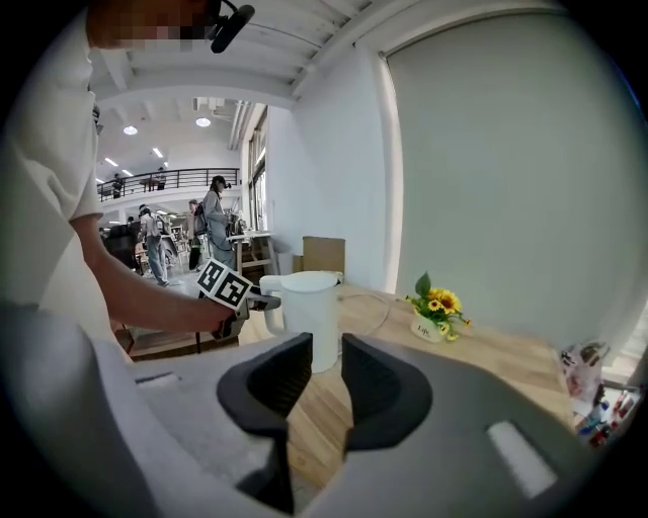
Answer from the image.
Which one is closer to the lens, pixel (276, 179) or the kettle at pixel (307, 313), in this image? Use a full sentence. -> The nearer to the camera, of pixel (276, 179) and the kettle at pixel (307, 313), is the kettle at pixel (307, 313).
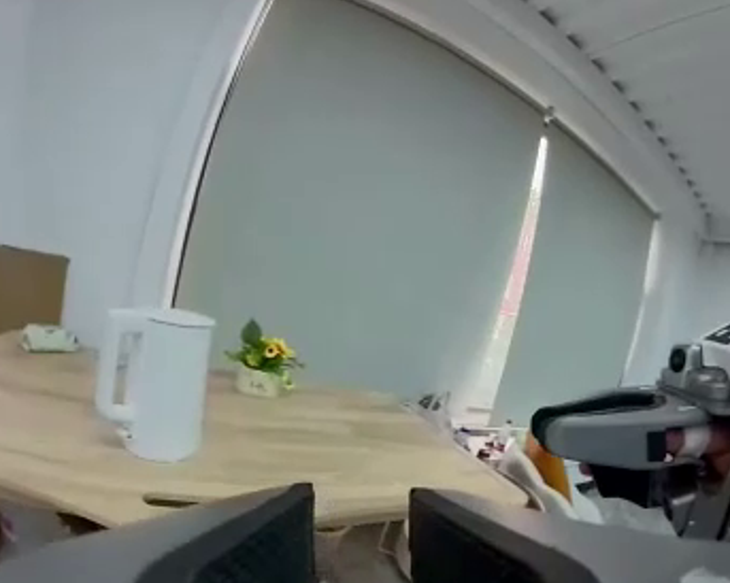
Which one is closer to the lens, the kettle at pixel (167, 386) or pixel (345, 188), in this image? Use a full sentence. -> The nearer to the camera, of the kettle at pixel (167, 386) and pixel (345, 188), is the kettle at pixel (167, 386).
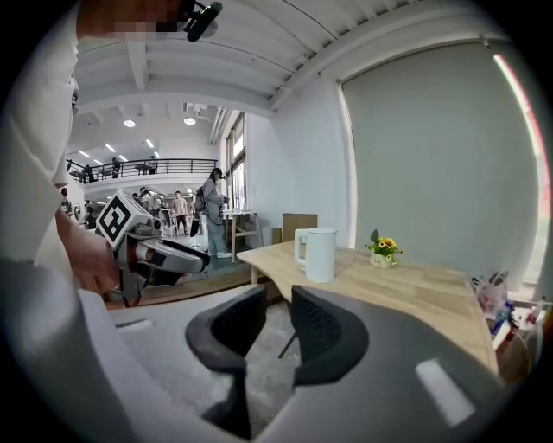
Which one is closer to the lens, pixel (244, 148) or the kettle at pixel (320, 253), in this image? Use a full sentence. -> The nearer to the camera, of pixel (244, 148) and the kettle at pixel (320, 253), is the kettle at pixel (320, 253).
